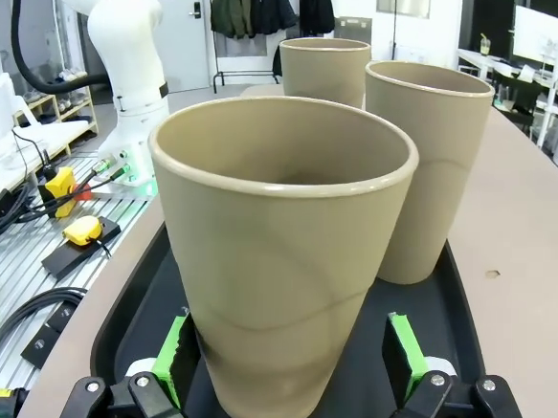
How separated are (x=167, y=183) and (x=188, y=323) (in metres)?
0.072

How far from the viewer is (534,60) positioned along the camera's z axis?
7.161 ft

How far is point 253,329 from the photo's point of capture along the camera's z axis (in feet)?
0.337

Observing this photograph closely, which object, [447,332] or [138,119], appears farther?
[138,119]

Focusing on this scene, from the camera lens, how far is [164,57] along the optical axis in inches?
148.44

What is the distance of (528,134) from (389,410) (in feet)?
9.832

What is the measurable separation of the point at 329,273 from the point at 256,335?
0.035 m

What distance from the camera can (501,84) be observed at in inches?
81.47

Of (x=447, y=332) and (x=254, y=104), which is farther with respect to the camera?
(x=447, y=332)

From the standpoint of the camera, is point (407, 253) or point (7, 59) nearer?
point (407, 253)

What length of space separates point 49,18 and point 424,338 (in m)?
3.662

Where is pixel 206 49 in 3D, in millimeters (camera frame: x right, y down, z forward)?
(-849, -1877, 3707)

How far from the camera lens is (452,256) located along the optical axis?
0.866 ft

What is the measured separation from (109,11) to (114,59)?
9.9cm

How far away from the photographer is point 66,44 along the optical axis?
2.703 m

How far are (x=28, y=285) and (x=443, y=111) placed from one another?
61.3 cm

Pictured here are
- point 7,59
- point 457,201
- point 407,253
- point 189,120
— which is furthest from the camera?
point 7,59

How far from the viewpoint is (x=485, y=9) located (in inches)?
119.66

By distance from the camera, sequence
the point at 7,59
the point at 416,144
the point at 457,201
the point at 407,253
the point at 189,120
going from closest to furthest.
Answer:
the point at 189,120, the point at 416,144, the point at 457,201, the point at 407,253, the point at 7,59

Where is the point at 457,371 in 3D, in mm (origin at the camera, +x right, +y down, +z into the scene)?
(120, 107, 192)

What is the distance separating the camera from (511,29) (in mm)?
3085

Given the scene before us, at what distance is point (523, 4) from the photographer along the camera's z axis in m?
2.868

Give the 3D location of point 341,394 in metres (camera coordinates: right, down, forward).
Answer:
(0.038, 0.114, 0.189)
